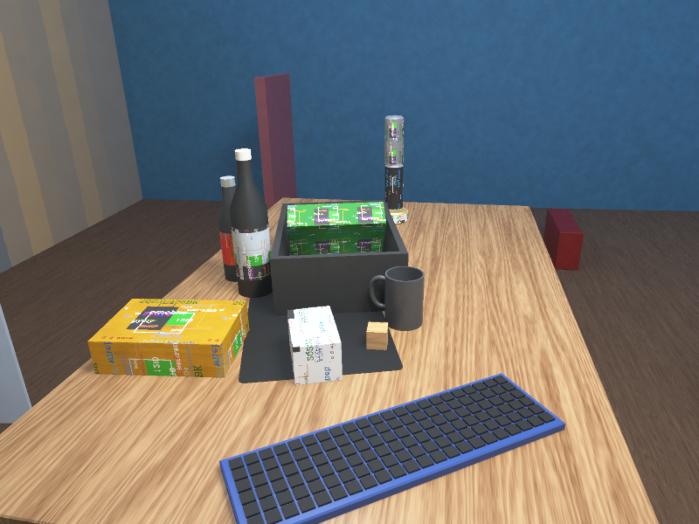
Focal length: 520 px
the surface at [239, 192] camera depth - 40 inches.
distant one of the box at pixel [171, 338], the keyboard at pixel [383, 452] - The box.
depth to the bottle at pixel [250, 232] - 41 inches.
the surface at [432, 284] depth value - 45 inches.
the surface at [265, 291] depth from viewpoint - 43 inches.
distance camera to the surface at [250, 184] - 41 inches.
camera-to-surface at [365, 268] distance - 39 inches.
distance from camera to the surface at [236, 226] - 41 inches.
